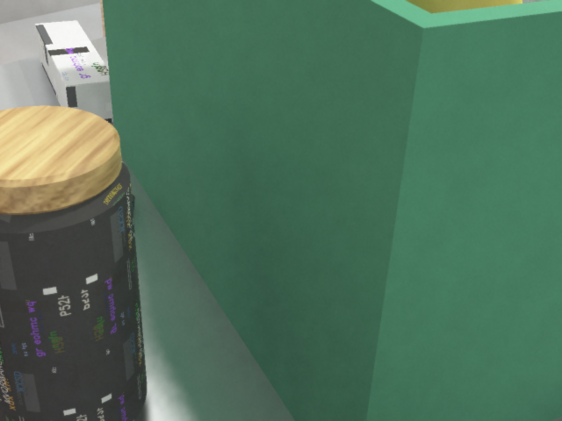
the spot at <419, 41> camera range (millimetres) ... 211
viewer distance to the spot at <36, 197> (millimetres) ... 270
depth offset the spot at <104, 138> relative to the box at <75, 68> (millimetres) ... -348
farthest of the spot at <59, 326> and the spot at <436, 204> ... spot at <59, 326>
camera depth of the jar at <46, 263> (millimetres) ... 282
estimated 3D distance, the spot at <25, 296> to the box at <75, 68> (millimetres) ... 398
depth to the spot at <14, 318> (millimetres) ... 294
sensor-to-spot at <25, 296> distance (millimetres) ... 288
